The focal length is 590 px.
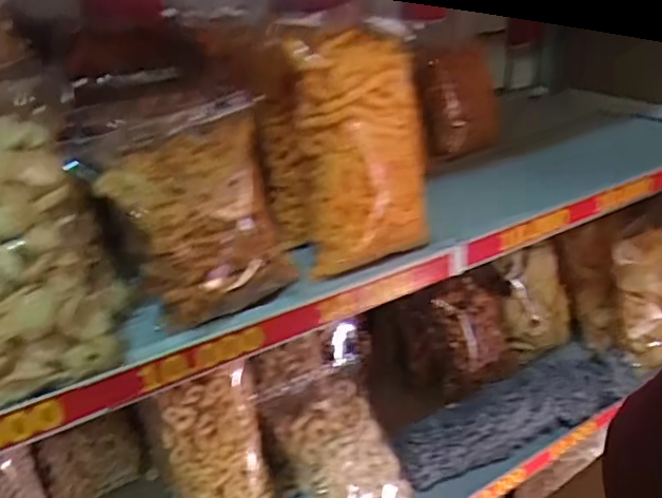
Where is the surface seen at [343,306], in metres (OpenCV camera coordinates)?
(0.009, 0.045, 0.464)

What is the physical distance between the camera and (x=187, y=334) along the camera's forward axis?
1.423 ft

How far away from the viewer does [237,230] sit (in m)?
0.427

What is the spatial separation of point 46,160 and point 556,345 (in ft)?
2.567

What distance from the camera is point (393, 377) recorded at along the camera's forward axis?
0.897 meters

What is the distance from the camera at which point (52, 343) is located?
373mm

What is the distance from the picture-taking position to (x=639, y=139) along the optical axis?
2.951 ft

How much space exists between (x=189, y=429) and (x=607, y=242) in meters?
0.608

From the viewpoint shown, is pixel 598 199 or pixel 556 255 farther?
pixel 556 255

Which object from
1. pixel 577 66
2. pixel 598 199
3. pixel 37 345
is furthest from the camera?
pixel 577 66

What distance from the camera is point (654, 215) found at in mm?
796

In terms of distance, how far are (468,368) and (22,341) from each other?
23.61 inches

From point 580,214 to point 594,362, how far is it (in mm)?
331

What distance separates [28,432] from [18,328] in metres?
0.069

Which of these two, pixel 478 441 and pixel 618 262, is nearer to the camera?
pixel 478 441

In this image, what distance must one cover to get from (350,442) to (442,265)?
27.2cm

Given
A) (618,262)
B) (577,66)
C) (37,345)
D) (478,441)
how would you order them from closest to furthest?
(37,345) < (478,441) < (618,262) < (577,66)

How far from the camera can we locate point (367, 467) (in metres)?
0.669

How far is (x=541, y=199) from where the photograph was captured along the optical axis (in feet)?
2.802

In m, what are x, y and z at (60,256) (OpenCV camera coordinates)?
(-0.171, 0.005, 0.377)

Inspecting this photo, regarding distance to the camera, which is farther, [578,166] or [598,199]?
[578,166]

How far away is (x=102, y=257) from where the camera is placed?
440 mm

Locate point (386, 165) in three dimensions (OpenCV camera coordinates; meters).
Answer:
(0.044, -0.066, 0.471)
